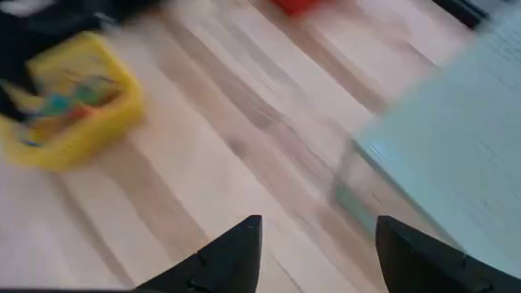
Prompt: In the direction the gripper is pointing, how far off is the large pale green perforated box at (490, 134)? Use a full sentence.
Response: In the pointing direction, the distance still to close between the jaws and the large pale green perforated box at (490, 134) is 6.1 in.

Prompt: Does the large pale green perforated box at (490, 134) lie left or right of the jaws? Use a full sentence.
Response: With the gripper as reference, the large pale green perforated box at (490, 134) sits to the right.

